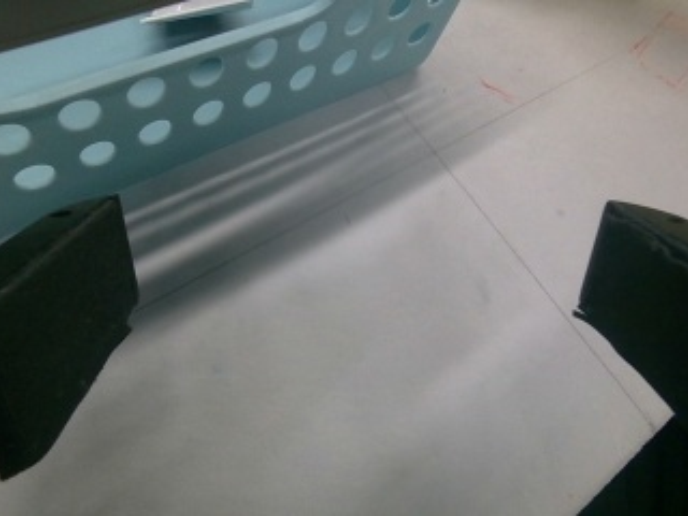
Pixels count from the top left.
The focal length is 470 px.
Give me the depth of the white tabletop at pixel [355, 323]. Answer in m. A rough figure will do. -> 0.13
is the spot at [633, 319] more distant from the lens than the spot at [437, 411] -> no
Depth reading at the spot at [443, 190], in m? A rough figure will do. -> 0.16
How far from the camera would you say the spot at [351, 491] is, in m? A rough figure will do. -> 0.12
Depth of the spot at [351, 407] from the viewer, in m? A rough figure will do. -> 0.12
